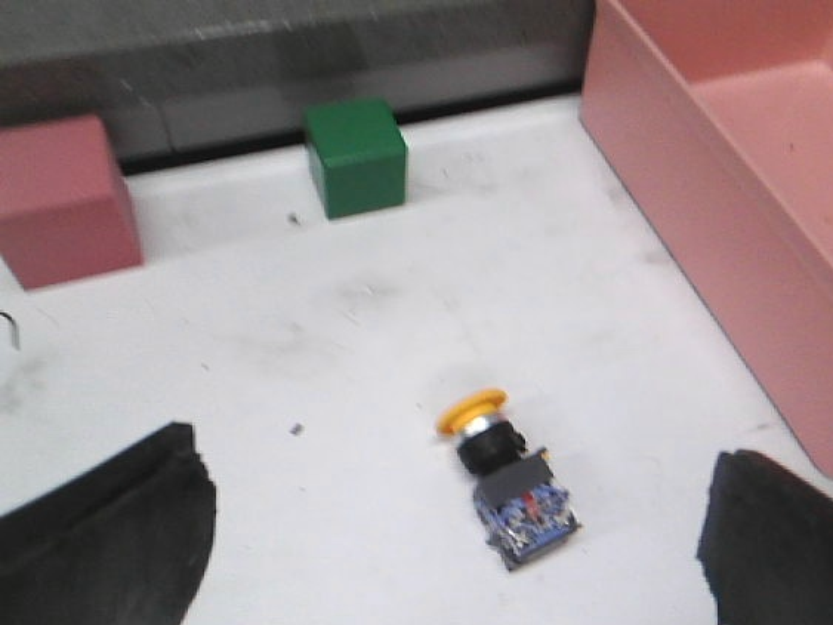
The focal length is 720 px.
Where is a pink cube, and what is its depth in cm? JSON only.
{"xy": [67, 221], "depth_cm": 35.4}
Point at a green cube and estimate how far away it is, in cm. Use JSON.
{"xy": [352, 136], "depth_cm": 40.7}
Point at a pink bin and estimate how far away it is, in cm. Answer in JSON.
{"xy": [771, 129], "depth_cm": 51.1}
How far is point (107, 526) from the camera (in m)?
0.075
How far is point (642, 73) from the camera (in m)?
0.405
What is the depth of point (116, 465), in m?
0.082
